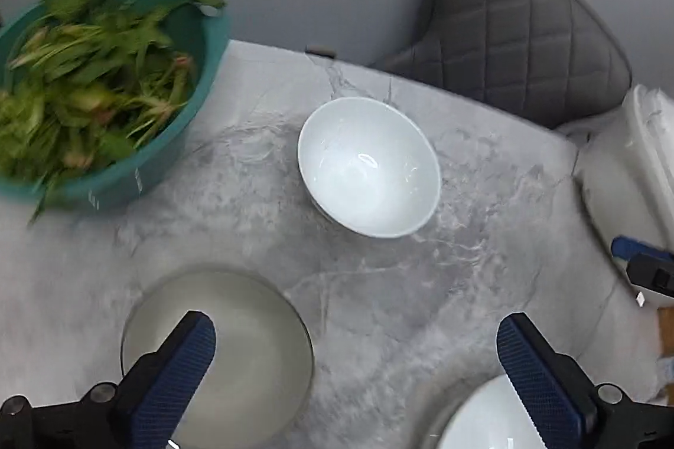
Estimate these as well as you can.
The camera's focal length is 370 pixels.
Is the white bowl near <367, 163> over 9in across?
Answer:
no
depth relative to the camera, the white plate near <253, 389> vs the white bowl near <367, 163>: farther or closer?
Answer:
closer
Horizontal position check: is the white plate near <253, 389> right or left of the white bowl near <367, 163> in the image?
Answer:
left
